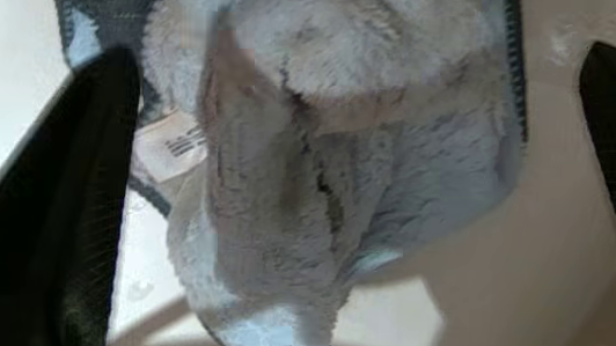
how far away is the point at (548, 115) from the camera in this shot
Looks like 23.1 centimeters.

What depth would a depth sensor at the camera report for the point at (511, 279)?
Depth: 24.0 centimeters.

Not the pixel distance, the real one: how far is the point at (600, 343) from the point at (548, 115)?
My estimate is 6.9 centimeters.

